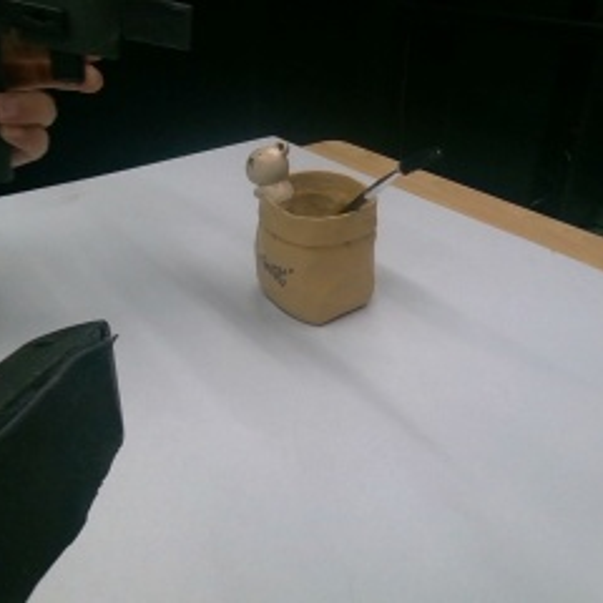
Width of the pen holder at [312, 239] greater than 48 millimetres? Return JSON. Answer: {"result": true}
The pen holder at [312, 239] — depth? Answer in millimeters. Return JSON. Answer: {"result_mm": 320}
